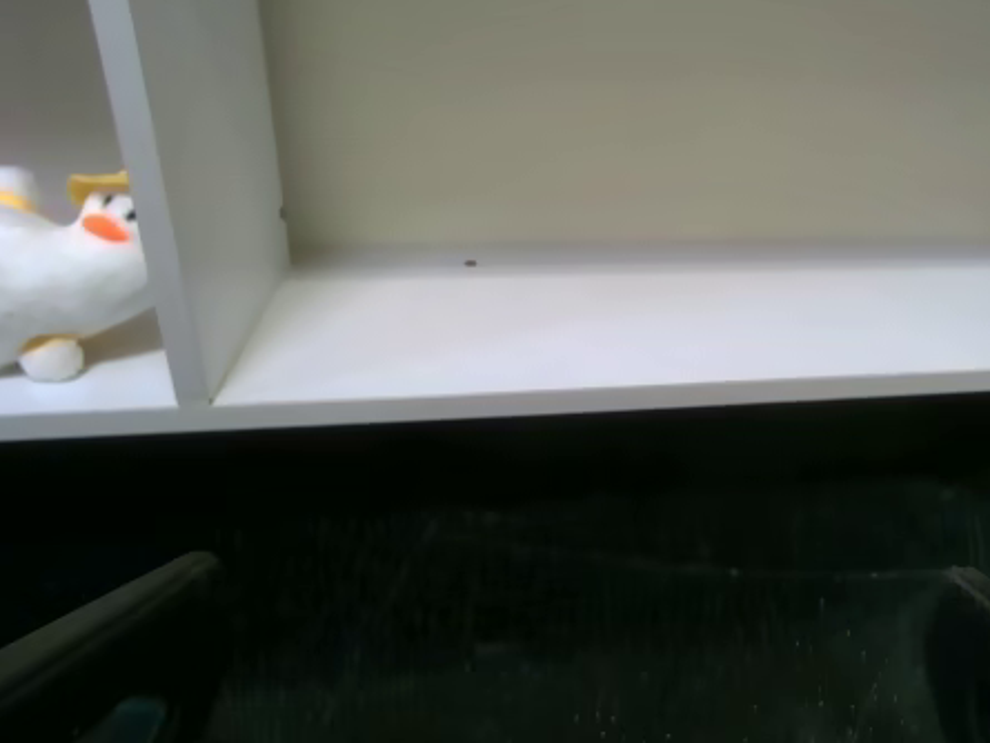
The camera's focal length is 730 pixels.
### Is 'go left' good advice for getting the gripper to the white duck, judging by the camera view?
yes

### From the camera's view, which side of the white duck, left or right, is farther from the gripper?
left

